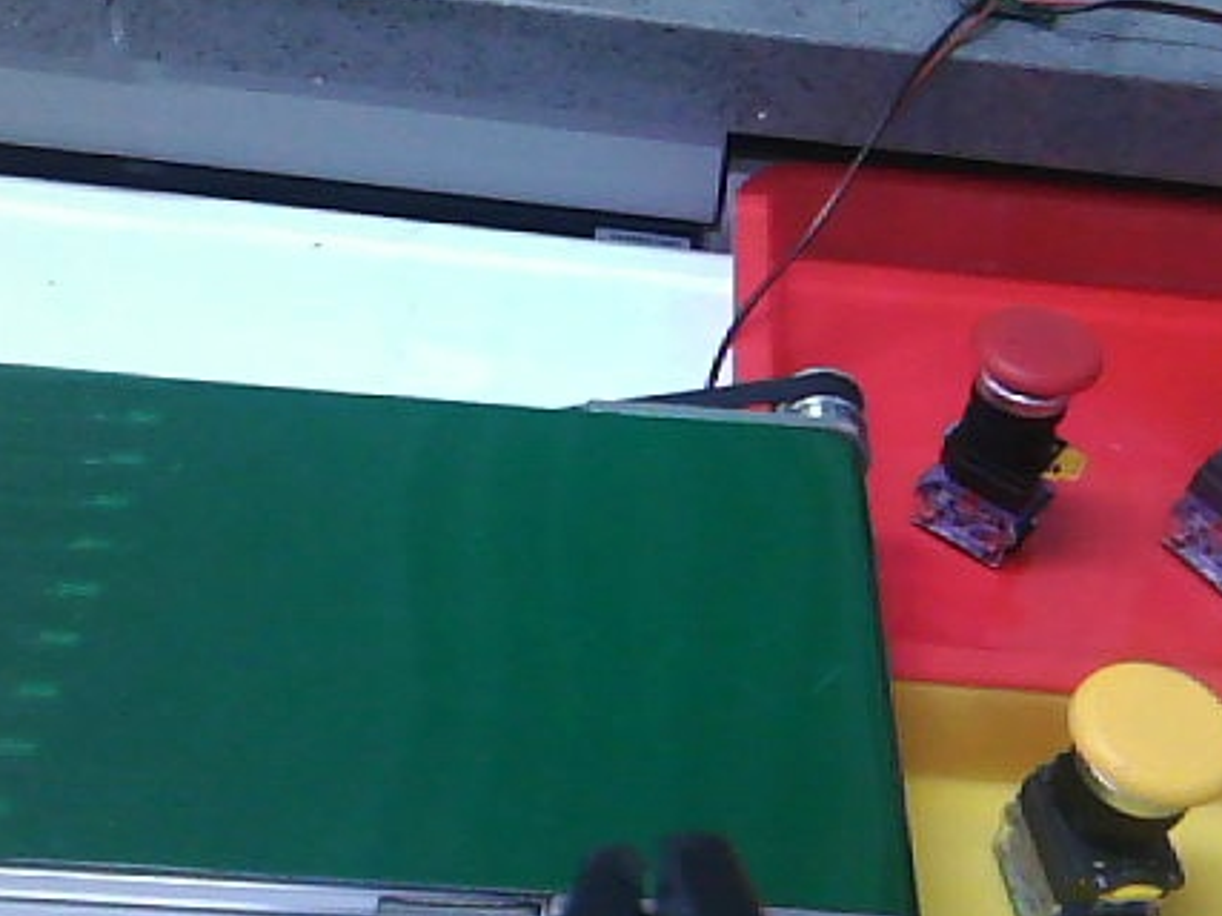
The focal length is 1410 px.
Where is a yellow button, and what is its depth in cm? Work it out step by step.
Pixel: (1151, 728)
Edge pixels: (1092, 673), (1215, 796)
Span in pixels = sqrt((1215 - 1092)^2 + (796 - 673)^2) = 174 px
Physical span: about 3.7 cm
Depth = focal length * physical span / span in pixels = 1410 * 3.7 / 174 = 30.0 cm
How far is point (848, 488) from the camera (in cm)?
37.3
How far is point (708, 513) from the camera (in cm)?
36.1
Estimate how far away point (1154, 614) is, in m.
0.442
